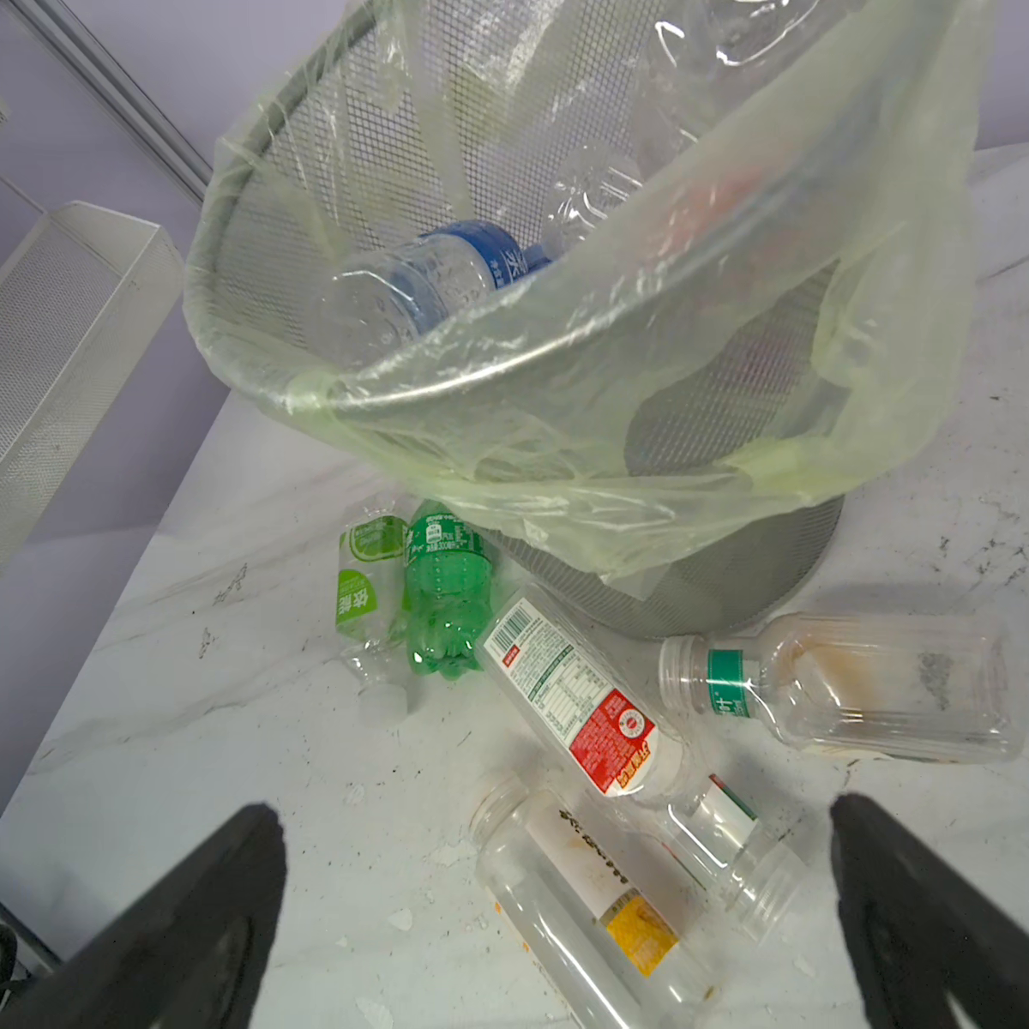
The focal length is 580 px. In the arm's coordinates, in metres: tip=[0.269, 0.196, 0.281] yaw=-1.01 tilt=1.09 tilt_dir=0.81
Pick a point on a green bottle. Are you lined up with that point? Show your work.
Green bottle: at (448, 589)
Where the gripper would land, going straight down: (753, 863)
Offset right in the picture: about -0.167 m
Offset up in the picture: about 0.153 m
Picture right, in the arm's axes = (cos(yaw), sin(yaw)) = (cos(-1.01), sin(-1.01)) = (0.532, -0.847)
Picture up, in the arm's axes = (-sin(yaw), cos(yaw)) = (0.847, 0.532)
Move = offset right * picture right + offset up * picture up = -0.167 * (0.532, -0.847) + 0.153 * (0.847, 0.532) = (0.041, 0.223) m
New position = tip + move = (0.269, 0.196) + (0.041, 0.223) = (0.310, 0.419) m
Length of the move = sqrt(0.041^2 + 0.223^2) = 0.227 m
Lined up (within 0.02 m)? 0.227 >= 0.02, so no
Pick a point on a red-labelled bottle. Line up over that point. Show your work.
Red-labelled bottle: at (573, 702)
Where the gripper would land, going straight down: (753, 863)
Offset right in the picture: about -0.076 m
Offset up in the picture: about 0.070 m
Picture right, in the arm's axes = (cos(yaw), sin(yaw)) = (cos(-1.01), sin(-1.01)) = (0.532, -0.847)
Picture up, in the arm's axes = (-sin(yaw), cos(yaw)) = (0.847, 0.532)
Move = offset right * picture right + offset up * picture up = -0.076 * (0.532, -0.847) + 0.070 * (0.847, 0.532) = (0.019, 0.102) m
New position = tip + move = (0.269, 0.196) + (0.019, 0.102) = (0.288, 0.298) m
Length of the move = sqrt(0.019^2 + 0.102^2) = 0.104 m
Lined up before moving (within 0.02 m)? 0.104 >= 0.02, so no
